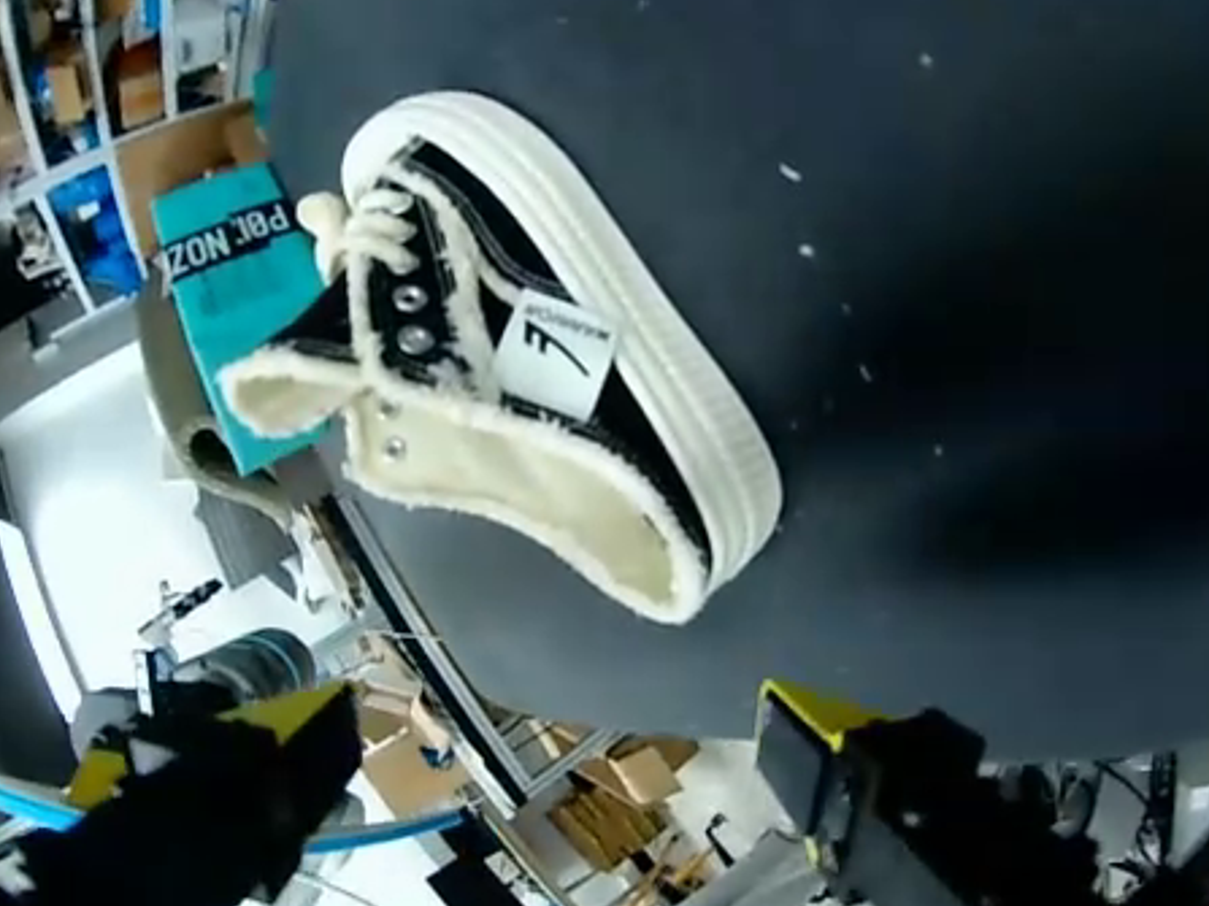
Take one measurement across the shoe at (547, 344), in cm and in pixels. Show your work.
Actual size ≈ 12.7 cm
Edge pixels: (462, 508), (612, 221)
Apparent size = sqrt((612 - 462)^2 + (508 - 221)^2) = 324 px
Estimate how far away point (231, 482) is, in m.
2.005
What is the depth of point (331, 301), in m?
0.182
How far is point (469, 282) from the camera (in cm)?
18.1
